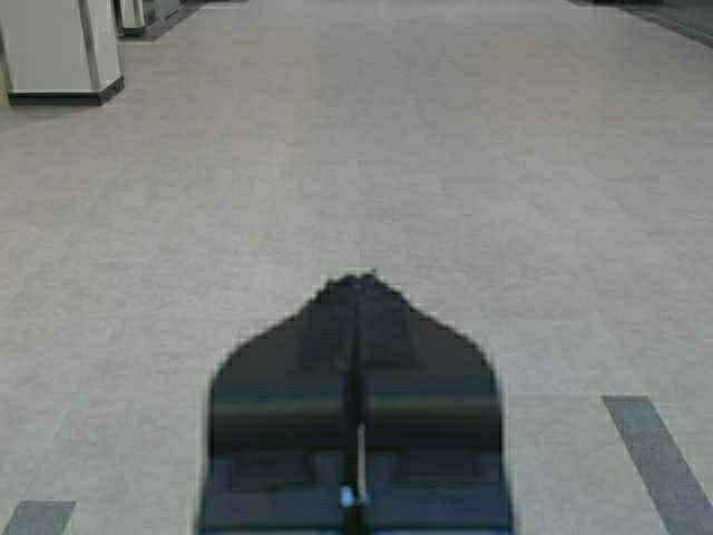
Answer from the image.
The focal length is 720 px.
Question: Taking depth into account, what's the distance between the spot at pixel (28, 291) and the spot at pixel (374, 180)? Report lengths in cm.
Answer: Approx. 147.0 cm

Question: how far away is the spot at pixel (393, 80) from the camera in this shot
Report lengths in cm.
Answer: Approx. 493.1 cm

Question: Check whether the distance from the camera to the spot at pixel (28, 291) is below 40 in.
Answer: No

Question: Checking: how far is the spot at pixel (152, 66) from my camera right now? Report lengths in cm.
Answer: Approx. 516.8 cm

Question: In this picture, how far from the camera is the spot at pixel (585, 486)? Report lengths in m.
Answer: Approx. 1.515 m

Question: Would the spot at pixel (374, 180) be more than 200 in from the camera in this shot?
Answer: No

